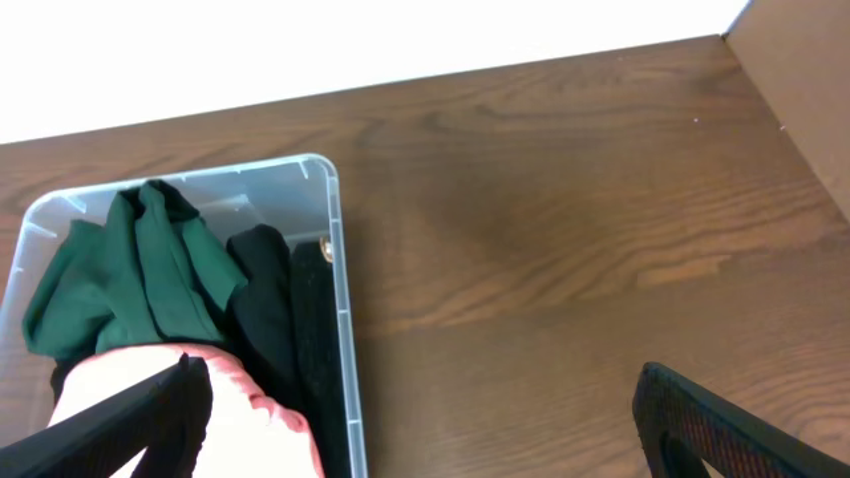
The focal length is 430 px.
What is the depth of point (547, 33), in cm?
58.0
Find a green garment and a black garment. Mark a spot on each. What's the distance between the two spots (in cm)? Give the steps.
Green garment: at (142, 278), depth ≈ 31.9 cm
Black garment: at (258, 311), depth ≈ 34.1 cm
Offset in the image plane ≈ 8.4 cm
Depth offset = 34.1 − 31.9 = 2.2 cm
Straight-line distance = √(offset in the image plane² + depth offset²) = √(8.4² + 2.2²) = 8.7 cm
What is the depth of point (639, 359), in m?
0.446
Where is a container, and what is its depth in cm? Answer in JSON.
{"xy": [279, 193], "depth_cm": 42.2}
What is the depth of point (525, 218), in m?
0.516
